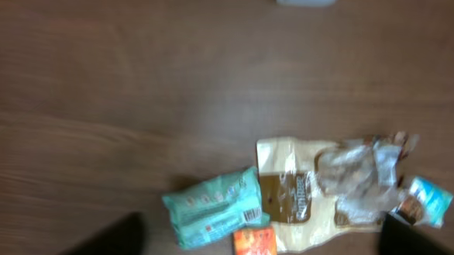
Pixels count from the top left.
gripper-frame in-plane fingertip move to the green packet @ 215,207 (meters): 0.039 left, 0.134 down
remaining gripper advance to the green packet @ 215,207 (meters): 0.163
